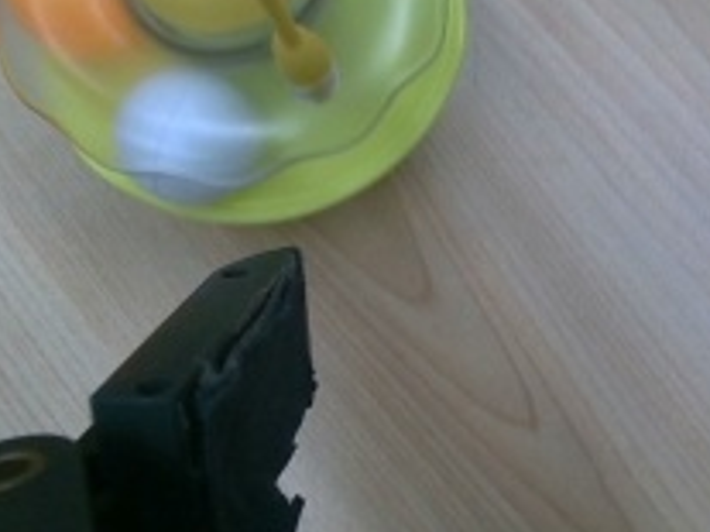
As for the white ball at <176, 125> and the point at <660, 49>, the farther away is the point at <660, 49>.
The depth at the toy at <228, 15> is 5.4 inches.
In camera coordinates, the point at <643, 410> has a depth of 6.9 inches.
The offset in depth of the point at <29, 344> relative to the point at <135, 142> is 1.9 inches.
The point at <234, 125> lies at roughly 5.5 inches from the camera.
The estimated distance from the white ball at <176, 125> to the toy at <228, 15> is 0.8 inches.
In camera coordinates, the point at <5, 290> has a depth of 7.6 inches.
The depth of the point at <512, 39> is 7.5 inches.
